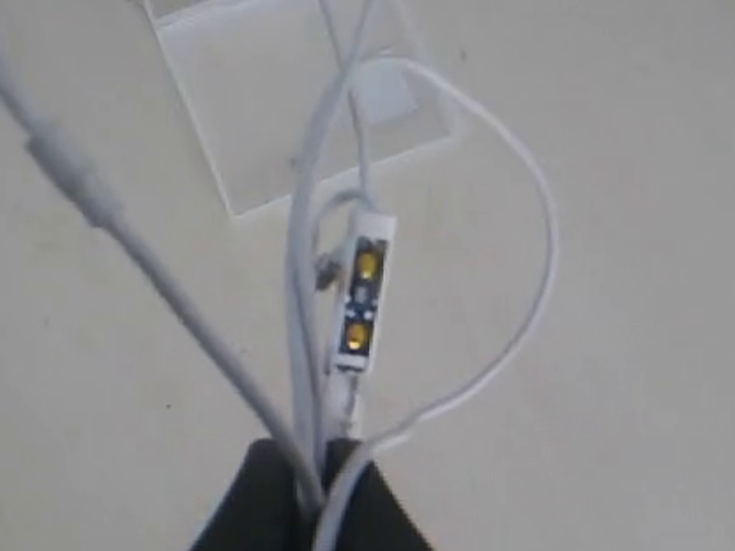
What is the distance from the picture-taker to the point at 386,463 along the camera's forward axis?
35.7 centimetres

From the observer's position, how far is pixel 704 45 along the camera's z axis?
41.4cm

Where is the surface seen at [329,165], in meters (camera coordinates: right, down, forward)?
(-0.017, -0.048, 0.380)

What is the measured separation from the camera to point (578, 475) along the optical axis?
363 mm

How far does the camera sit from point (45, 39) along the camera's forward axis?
0.38m

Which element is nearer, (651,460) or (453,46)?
(651,460)

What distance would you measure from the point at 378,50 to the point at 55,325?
0.615 feet

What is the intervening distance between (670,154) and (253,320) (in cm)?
19.9

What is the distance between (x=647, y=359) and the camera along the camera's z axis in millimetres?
377

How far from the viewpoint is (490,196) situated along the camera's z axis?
1.270 ft

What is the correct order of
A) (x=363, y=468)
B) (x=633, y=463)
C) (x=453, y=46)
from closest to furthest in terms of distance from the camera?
(x=363, y=468) < (x=633, y=463) < (x=453, y=46)

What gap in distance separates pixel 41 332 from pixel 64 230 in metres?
0.04

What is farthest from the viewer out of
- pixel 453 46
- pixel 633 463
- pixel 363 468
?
pixel 453 46

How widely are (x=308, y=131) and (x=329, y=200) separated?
1.34 inches

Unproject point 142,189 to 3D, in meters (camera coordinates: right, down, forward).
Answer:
(-0.098, -0.037, 0.373)

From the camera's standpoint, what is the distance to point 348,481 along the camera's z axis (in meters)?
0.10

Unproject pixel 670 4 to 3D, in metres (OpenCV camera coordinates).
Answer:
(0.140, -0.126, 0.417)

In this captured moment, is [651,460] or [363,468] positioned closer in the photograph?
[363,468]

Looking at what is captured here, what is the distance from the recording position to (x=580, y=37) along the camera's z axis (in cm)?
40.9

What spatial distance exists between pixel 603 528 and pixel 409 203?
154mm

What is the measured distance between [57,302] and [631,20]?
289 mm

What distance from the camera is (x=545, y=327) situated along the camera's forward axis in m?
0.38
